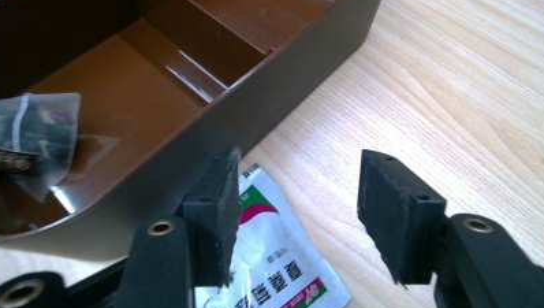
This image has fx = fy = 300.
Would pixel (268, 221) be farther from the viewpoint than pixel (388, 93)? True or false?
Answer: False
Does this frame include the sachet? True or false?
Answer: True
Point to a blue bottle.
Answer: I can't spot any blue bottle.
